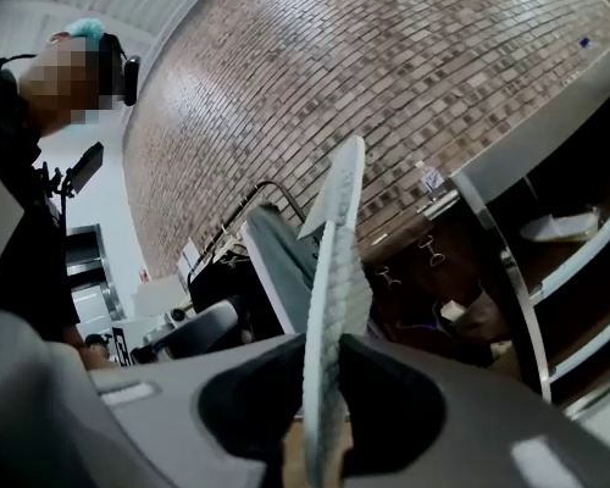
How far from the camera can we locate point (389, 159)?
2.255ft

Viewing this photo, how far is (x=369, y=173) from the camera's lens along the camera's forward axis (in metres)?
0.740

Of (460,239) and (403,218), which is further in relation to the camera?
(403,218)

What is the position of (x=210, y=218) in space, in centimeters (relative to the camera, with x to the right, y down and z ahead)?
(-69.9, -18.3, 129.6)

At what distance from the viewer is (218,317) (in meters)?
0.143

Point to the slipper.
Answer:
(331,298)

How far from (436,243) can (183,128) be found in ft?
6.620

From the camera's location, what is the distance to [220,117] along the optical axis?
44.44 inches

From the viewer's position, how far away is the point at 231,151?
1106mm

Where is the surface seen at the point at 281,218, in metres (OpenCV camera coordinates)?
(-0.100, -0.105, 0.768)

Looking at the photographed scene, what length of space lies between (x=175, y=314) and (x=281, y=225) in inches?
20.87

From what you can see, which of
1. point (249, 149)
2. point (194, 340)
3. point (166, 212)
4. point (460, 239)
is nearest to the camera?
point (194, 340)

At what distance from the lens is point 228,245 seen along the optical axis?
828 millimetres

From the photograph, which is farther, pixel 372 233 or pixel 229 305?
pixel 372 233

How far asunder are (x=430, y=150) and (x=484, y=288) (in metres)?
0.612

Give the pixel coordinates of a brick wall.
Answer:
[422, 66]

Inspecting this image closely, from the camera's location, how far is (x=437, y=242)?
0.295 meters

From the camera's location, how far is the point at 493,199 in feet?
0.701

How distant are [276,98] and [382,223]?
91.9cm
